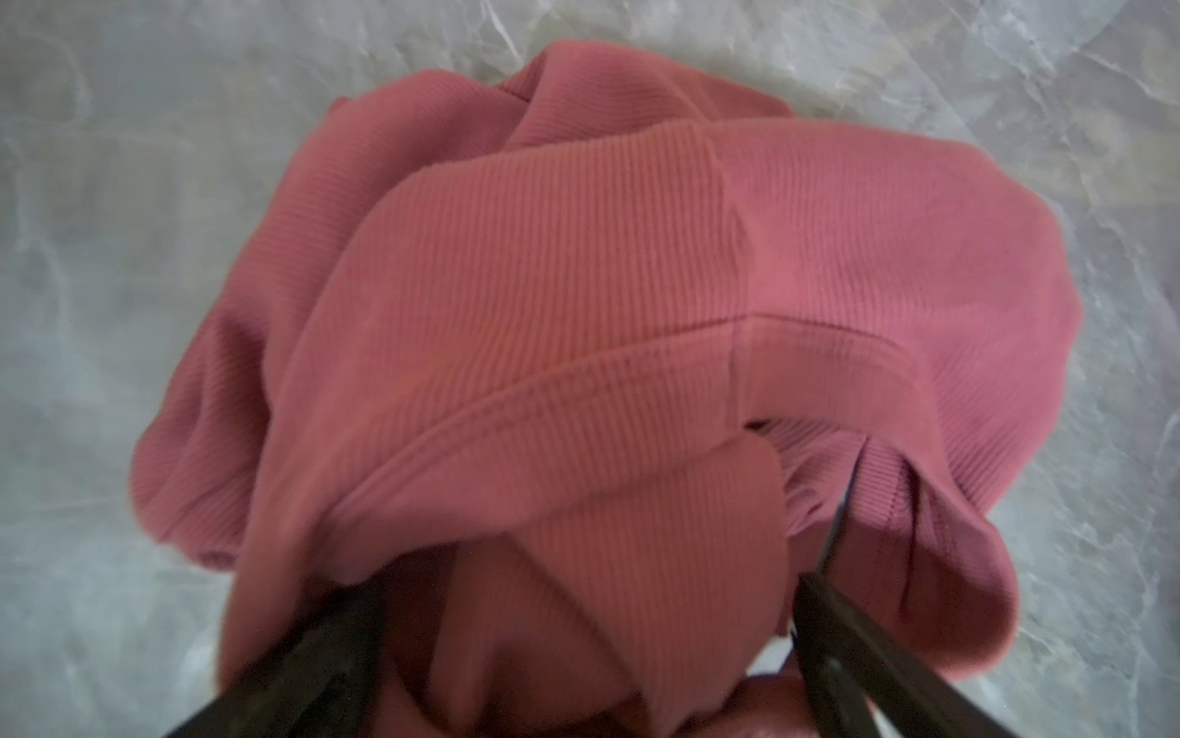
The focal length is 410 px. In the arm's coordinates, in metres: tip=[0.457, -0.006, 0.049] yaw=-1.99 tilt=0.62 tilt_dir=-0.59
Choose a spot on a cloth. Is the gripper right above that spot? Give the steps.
Cloth: at (592, 301)
Going straight down, the gripper lands at: (584, 604)
Offset right in the picture ≈ -0.003 m
Offset up in the picture ≈ 0.057 m
Picture right, in the arm's axes = (cos(yaw), sin(yaw)) = (cos(-1.99), sin(-1.99)) = (-0.407, -0.913)
Picture up, in the arm's axes = (-sin(yaw), cos(yaw)) = (0.913, -0.407)
Move = offset right · picture right + offset up · picture up = -0.003 · (-0.407, -0.913) + 0.057 · (0.913, -0.407) = (0.053, -0.020) m
New position = tip + move = (0.457, -0.006) + (0.053, -0.020) = (0.510, -0.026) m
Length of the move = √(0.053² + (-0.020)²) = 0.057 m
Lined up (within 0.02 m)? 0.057 ≥ 0.02, so no
